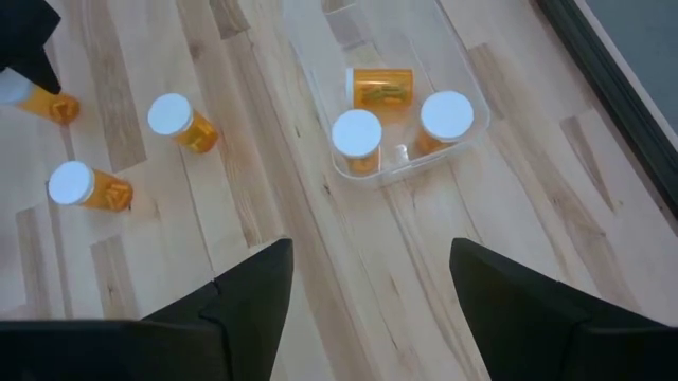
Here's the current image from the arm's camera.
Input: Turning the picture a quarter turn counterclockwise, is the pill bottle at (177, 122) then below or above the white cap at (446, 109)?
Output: below
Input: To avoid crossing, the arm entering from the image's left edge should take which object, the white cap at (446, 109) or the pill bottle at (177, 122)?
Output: the pill bottle
